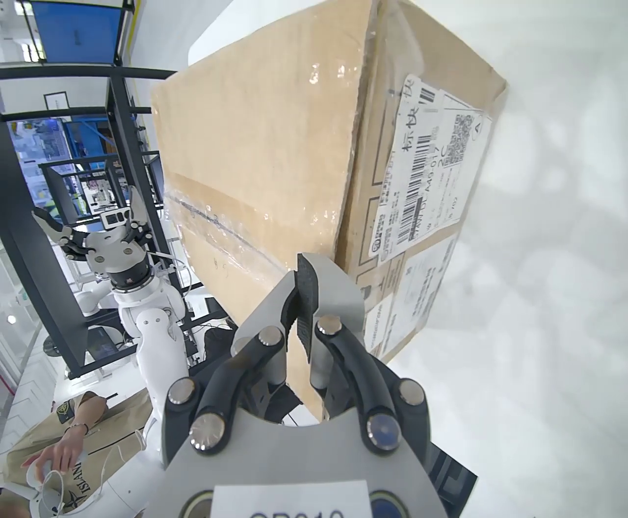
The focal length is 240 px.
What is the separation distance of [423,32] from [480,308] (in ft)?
0.747

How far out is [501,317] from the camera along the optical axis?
210 mm

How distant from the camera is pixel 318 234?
11.7cm

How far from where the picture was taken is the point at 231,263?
204 mm

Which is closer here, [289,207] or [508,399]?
[289,207]

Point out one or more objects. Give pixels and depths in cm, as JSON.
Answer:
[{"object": "white shipping label", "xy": [431, 162], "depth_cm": 13.0}]

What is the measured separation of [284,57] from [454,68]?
83 mm

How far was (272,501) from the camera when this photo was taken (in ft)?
0.176

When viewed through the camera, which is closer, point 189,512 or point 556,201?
point 189,512

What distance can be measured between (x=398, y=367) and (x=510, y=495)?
18.8 cm

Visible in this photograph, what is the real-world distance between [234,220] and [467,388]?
299 mm

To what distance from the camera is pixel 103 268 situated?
0.343 metres

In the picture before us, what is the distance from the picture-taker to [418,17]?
3.24 inches

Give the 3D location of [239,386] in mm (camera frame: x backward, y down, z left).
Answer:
(-65, 36, 19)

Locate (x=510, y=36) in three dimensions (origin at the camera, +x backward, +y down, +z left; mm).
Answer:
(-145, -154, -140)

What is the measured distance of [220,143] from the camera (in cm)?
16.2

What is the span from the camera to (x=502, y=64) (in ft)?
0.505

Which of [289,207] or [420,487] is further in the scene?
[289,207]
